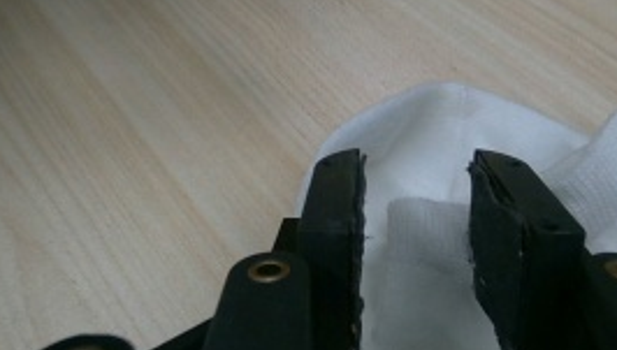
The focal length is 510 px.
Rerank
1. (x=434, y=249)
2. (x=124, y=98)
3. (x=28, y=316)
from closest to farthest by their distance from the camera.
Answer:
(x=434, y=249), (x=28, y=316), (x=124, y=98)

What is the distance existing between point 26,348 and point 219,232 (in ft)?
0.165

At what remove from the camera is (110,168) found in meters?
0.145

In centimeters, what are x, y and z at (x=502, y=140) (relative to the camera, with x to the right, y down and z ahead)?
(4.4, -0.8, 10.9)

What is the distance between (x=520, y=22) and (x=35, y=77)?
14.9 cm

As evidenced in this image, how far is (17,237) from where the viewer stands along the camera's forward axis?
0.140 meters

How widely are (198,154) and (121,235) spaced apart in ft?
0.092

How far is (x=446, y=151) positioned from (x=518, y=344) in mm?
47

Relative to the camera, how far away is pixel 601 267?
2.49 inches

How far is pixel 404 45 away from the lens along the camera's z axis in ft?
0.486

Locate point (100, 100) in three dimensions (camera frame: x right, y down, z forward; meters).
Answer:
(-0.060, -0.022, 0.156)

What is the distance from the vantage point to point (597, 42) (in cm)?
13.8

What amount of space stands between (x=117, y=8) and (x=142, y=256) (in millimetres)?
87

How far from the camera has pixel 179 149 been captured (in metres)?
0.144

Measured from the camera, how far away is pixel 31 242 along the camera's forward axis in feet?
0.456

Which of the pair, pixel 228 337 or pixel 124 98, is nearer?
pixel 228 337

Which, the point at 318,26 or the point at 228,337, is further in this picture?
the point at 318,26

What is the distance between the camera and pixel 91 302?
13.0cm

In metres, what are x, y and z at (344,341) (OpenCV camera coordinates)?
(0.006, 0.025, 0.075)

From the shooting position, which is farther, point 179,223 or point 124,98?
point 124,98

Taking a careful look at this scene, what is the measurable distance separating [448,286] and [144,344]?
0.071 m

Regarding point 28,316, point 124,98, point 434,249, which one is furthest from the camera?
point 124,98

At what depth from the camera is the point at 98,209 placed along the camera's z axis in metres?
0.140
